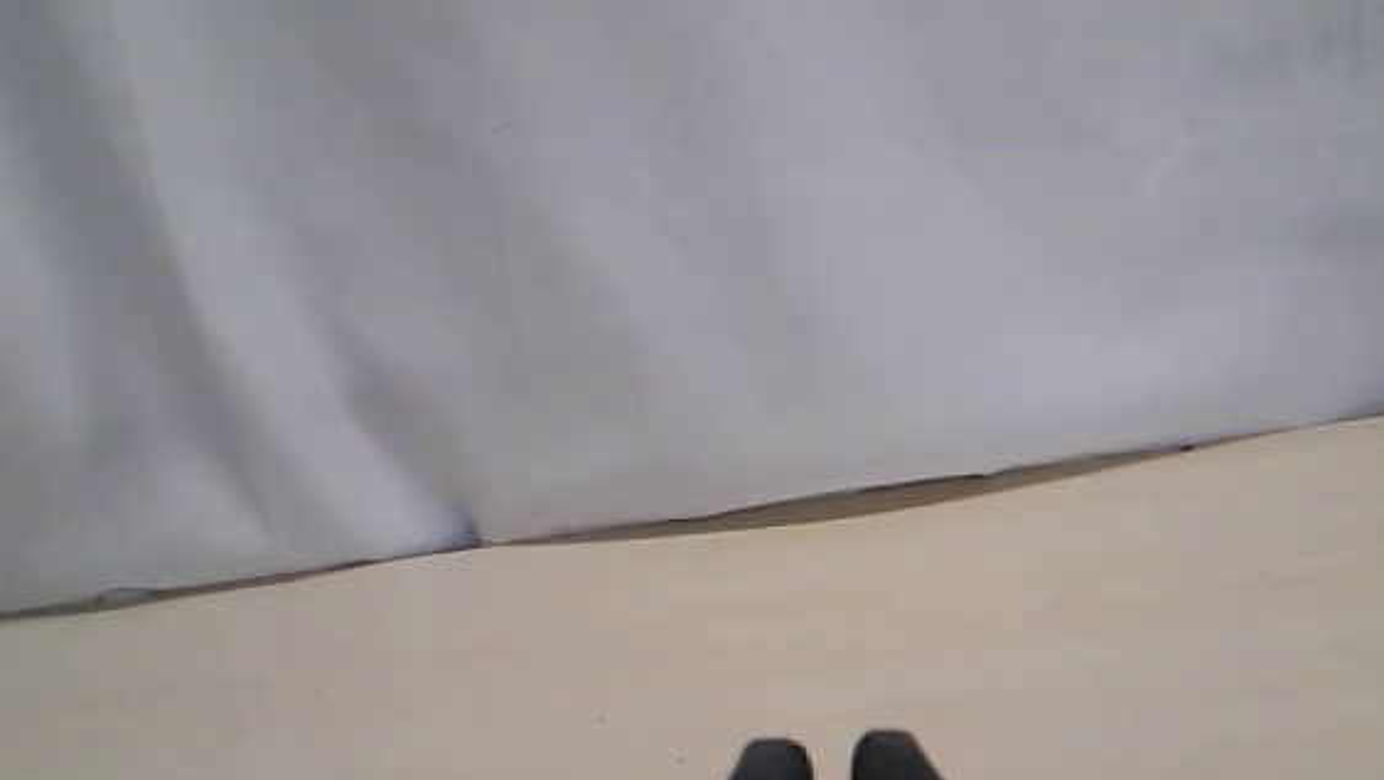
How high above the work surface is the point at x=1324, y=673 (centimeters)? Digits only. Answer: 0.0
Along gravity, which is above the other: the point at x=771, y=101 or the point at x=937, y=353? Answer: point at x=771, y=101
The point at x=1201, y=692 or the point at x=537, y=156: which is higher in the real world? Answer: point at x=537, y=156
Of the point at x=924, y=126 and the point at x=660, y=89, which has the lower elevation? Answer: point at x=924, y=126
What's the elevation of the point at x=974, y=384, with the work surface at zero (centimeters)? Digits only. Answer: 6.5
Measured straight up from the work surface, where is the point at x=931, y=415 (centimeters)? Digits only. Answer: 5.1
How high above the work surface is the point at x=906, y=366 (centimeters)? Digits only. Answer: 8.3
